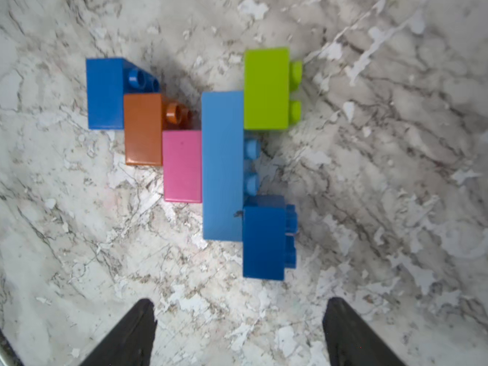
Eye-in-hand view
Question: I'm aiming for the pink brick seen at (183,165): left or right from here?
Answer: left

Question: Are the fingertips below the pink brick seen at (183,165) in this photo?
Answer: yes

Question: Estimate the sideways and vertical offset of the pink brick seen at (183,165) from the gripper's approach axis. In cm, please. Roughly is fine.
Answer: left by 2 centimetres / up by 4 centimetres

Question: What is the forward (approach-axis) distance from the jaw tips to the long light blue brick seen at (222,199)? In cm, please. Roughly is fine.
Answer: 3 centimetres

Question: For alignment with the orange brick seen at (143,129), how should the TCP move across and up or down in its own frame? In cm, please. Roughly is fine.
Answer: left by 4 centimetres / up by 5 centimetres

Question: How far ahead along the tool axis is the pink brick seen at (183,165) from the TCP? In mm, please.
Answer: 40 millimetres

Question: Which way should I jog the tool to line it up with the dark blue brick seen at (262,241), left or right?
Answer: right

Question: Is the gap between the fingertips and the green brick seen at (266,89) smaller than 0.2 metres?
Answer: yes

